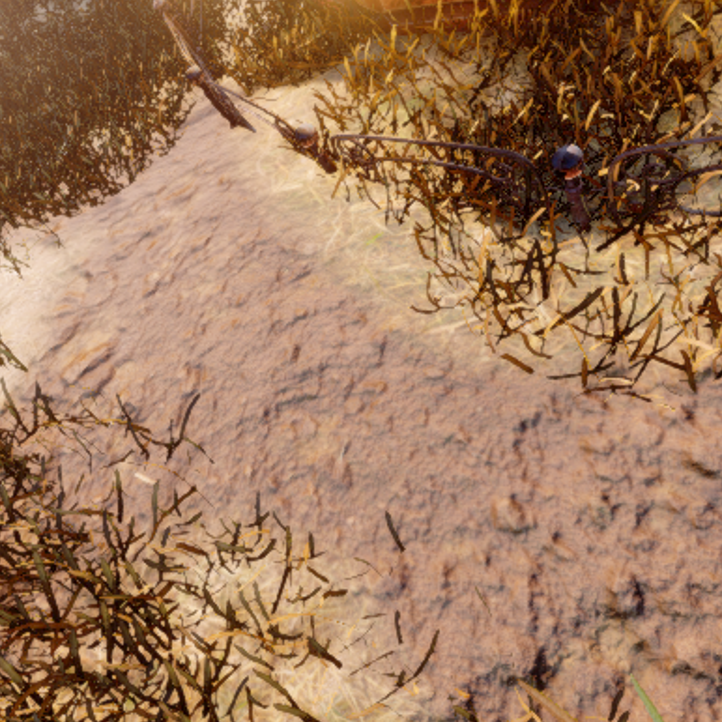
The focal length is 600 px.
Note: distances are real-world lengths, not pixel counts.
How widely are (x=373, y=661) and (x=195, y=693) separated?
0.91 meters

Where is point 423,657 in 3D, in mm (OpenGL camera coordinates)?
(252, -1229, -2621)

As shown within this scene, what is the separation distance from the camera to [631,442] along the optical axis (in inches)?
113

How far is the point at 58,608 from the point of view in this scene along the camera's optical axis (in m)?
3.27

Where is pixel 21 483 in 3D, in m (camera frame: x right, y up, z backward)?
(-2.10, -0.75, -3.63)

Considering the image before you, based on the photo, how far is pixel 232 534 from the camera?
3155 millimetres

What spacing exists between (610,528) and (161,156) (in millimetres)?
5418

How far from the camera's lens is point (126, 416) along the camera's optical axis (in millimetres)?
3651

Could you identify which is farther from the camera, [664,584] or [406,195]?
[406,195]

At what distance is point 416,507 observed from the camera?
2.91 metres

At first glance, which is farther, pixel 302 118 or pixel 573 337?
pixel 302 118

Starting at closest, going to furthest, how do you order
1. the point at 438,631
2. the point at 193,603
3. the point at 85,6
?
the point at 438,631 → the point at 193,603 → the point at 85,6

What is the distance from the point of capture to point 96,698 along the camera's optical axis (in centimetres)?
290

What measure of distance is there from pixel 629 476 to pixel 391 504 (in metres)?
1.07

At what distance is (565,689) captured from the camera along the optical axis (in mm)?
2452

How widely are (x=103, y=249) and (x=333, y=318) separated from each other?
108 inches

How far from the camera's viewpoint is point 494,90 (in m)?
4.75

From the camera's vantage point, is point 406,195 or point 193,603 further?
point 406,195

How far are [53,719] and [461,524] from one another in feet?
6.89

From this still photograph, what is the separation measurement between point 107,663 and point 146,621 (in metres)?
0.24

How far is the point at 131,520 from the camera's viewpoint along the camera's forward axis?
3.13m

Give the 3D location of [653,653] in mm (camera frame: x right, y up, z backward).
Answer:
(1101, -1100, -2434)

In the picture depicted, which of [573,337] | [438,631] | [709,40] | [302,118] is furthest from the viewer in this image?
[302,118]
